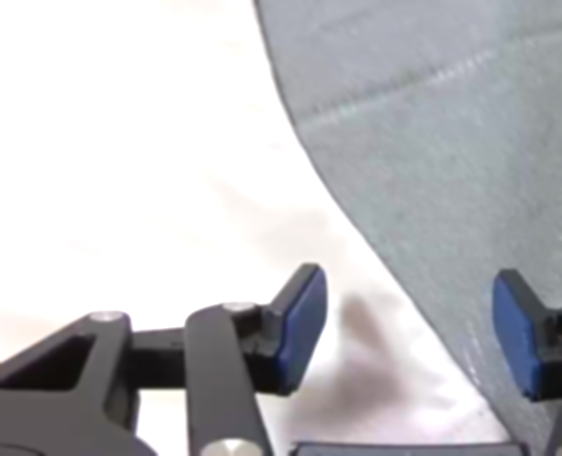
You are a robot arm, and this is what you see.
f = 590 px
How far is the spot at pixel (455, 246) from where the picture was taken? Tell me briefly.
19.3 cm from the camera.
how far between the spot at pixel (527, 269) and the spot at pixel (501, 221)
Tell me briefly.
Straight line: 1.9 cm.
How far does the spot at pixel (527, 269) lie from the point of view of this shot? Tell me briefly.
Depth: 18.3 cm.
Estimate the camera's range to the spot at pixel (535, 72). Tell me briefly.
Around 20.8 cm.
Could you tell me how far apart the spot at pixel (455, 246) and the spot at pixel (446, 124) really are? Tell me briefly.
Estimated: 4.7 cm.
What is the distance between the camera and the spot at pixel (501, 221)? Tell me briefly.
About 19.1 cm from the camera.
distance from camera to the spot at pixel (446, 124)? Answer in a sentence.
The camera is 21.0 cm from the spot at pixel (446, 124).
